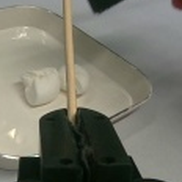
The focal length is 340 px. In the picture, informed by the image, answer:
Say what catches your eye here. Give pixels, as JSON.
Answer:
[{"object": "thin wooden skewer", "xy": [68, 33]}]

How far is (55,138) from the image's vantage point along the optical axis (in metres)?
0.090

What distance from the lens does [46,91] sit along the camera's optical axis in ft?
0.771

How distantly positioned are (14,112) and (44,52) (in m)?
0.084

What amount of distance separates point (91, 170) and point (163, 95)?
22.7 centimetres

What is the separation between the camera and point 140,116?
10.36 inches

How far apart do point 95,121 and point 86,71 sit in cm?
18.8

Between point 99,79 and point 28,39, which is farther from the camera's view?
point 28,39

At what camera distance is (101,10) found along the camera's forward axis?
22.8 cm

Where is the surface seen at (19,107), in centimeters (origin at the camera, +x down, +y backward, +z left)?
(1.1, -23.2, 5.0)

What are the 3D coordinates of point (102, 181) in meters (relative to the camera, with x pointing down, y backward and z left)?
(0.020, -0.076, -0.002)

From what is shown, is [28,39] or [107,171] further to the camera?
[28,39]

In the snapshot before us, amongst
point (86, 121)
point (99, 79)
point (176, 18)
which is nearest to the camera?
point (86, 121)

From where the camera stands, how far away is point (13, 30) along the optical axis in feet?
1.022

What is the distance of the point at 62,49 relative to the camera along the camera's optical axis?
0.307m

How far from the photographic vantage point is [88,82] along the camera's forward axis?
0.275 m

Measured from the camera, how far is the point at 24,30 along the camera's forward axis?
0.318 m
